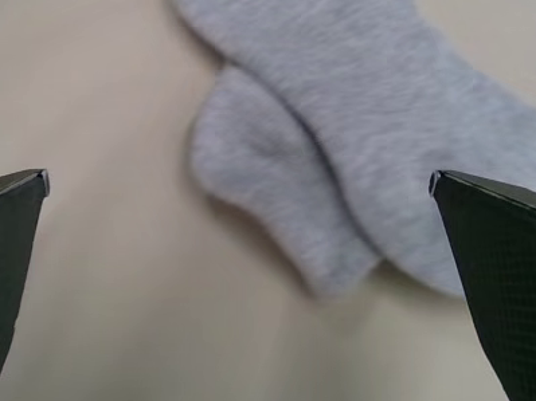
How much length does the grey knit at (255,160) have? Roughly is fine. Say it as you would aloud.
Sixty-eight millimetres.
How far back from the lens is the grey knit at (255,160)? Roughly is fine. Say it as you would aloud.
One hundred fifty-one millimetres.
